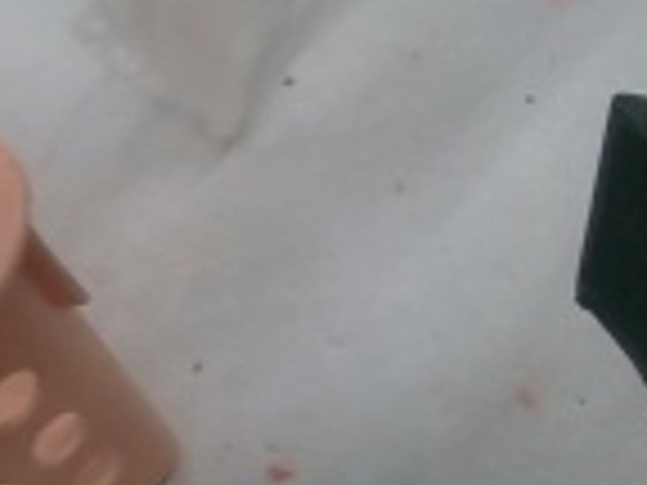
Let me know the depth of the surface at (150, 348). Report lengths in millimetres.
I'd say 198mm.
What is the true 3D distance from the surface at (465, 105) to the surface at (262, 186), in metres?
roughly 0.046m
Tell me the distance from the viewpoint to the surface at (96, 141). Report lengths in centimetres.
Its depth is about 23.6cm.
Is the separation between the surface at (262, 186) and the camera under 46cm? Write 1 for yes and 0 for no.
1
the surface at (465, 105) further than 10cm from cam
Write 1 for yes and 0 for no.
1
